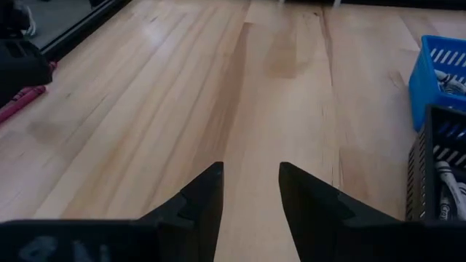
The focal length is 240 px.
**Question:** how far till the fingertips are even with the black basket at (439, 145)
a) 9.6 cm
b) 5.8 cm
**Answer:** a

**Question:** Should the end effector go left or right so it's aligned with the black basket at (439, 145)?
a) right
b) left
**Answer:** a

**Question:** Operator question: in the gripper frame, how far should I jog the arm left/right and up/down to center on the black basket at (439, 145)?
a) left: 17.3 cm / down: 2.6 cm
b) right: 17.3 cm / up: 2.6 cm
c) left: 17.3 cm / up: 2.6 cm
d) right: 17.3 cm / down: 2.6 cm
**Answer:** d

